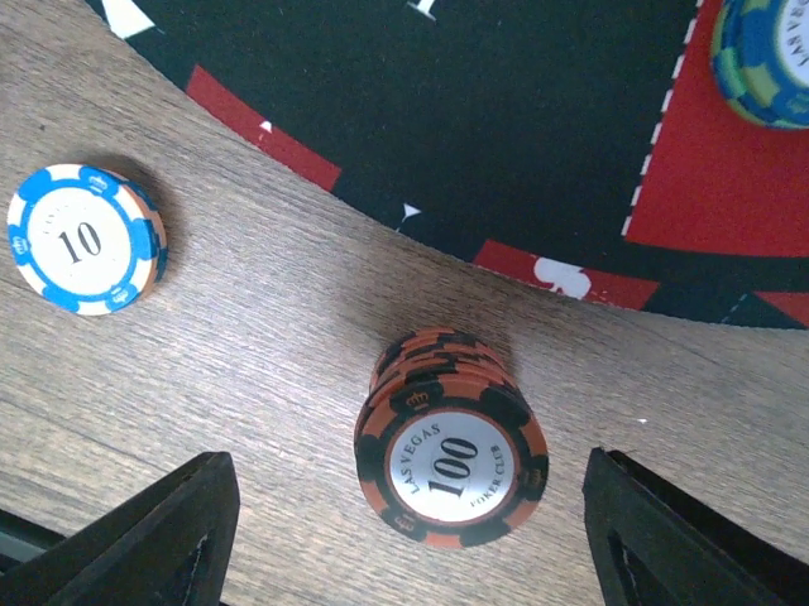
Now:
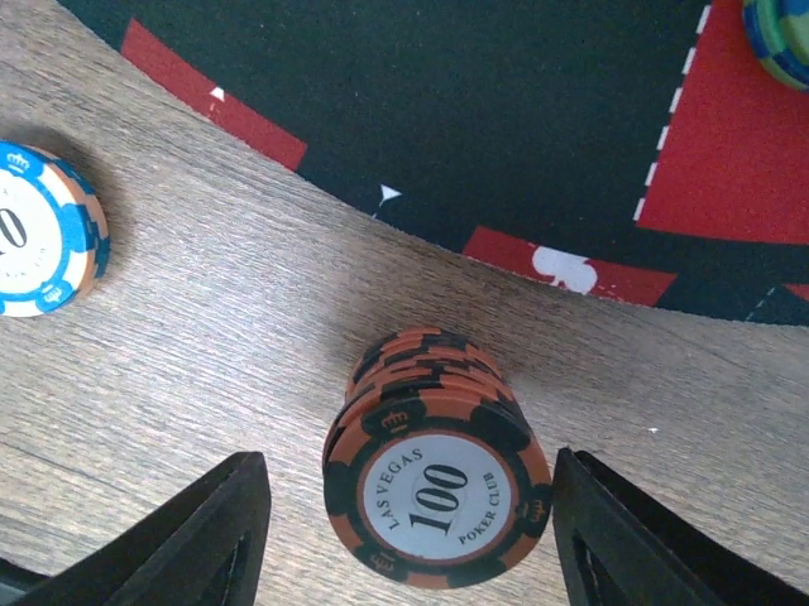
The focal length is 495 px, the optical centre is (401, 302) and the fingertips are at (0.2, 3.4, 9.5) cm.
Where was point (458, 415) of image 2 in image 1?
[470, 396]
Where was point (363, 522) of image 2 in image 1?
[389, 487]
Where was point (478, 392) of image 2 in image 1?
[487, 377]
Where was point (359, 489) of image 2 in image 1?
[386, 458]
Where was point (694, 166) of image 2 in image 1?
[673, 189]
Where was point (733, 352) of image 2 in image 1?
[712, 352]
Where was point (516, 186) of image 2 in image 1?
[520, 205]
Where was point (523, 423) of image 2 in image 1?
[524, 404]
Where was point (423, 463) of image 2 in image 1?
[441, 436]
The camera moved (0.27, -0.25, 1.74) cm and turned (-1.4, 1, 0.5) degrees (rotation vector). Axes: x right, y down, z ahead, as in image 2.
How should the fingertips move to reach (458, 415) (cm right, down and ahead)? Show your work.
In image 1: (470, 396)
Lens distortion: small
With the camera's turn undone = (470, 396) rotated by (1.4, -1, -0.5) degrees = (462, 383)
Parallax in y = 383 − 415 = -32 px
Pixels from centre = 383 − 302 = 81 px
Depth = (focal length × move down − pixels from centre × move ahead) / parallax = (495 × (-0.25) − 81 × 1.74) / (-32) = (-123.75 − 140.94) / (-32) = -264.69 / (-32) = 8.3 cm
Right of the camera = (x − centre x) × depth / focal length = (458 − 401) × 8.3 / 495 = 1.0 cm
Down from the camera = (y − centre y) × depth / focal length = (415 − 302) × 8.3 / 495 = 1.9 cm
From the fingertips = (right, down, depth) − fingertips = (1.0, 1.9, 8.3) − (0.2, 3.4, 9.5) = (0.8, -1.5, -1.2) cm
If I closed now, would that point be between the fingertips? no
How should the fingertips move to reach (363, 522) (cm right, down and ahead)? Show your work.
In image 1: (389, 487)
Lens distortion: small
With the camera's turn undone = (389, 487) rotated by (1.4, -1, -0.5) degrees = (382, 474)
Parallax in y = 474 − 522 = -48 px
Pixels from centre = 474 − 302 = 172 px
Depth = (focal length × move down − pixels from centre × move ahead) / parallax = (495 × (-0.25) − 172 × 1.74) / (-48) = (-123.75 − 299.28) / (-48) = -423.03 / (-48) = 8.8 cm
Right of the camera = (x − centre x) × depth / focal length = (363 − 401) × 8.8 / 495 = -0.7 cm
Down from the camera = (y − centre y) × depth / focal length = (522 − 302) × 8.8 / 495 = 3.9 cm
From the fingertips = (right, down, depth) − fingertips = (-0.7, 3.9, 8.8) − (0.2, 3.4, 9.5) = (-0.9, 0.5, -0.7) cm
If I closed now, would that point be between the fingertips? yes
